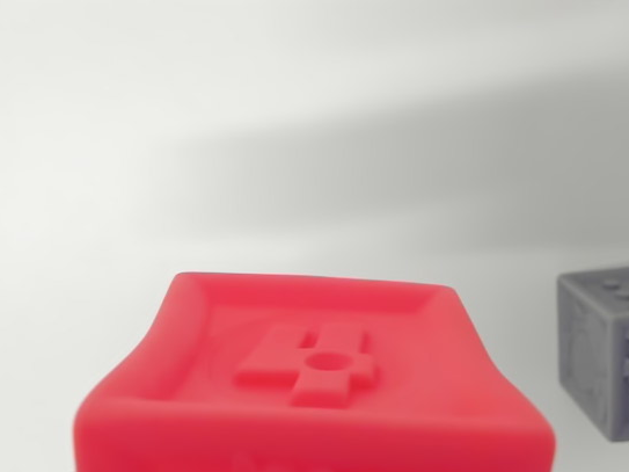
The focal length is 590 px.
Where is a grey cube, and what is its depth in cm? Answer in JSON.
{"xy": [628, 348], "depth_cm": 21.9}
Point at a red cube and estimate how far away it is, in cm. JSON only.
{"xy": [313, 429], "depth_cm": 6.7}
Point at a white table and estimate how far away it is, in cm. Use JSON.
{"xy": [174, 139], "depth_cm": 24.7}
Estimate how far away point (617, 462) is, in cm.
29.0
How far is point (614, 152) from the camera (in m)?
0.247
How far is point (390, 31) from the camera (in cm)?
23.5
